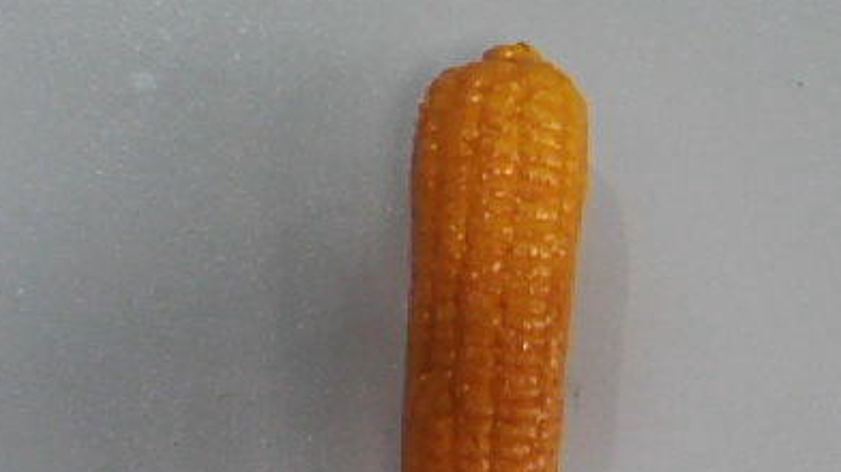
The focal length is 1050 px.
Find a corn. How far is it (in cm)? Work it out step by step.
Pixel: (496, 189)
Endpoints: (409, 327), (570, 333)
Size in the image = √((570 - 409)² + (333 - 327)²) = 161 px
Physical size ≈ 3.9 cm
Distance = focal length × physical size / size in the image = 1050 × 3.9 / 161 = 25.4 cm
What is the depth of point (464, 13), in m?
0.299
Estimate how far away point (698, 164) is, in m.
0.291
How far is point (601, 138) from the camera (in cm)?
29.3
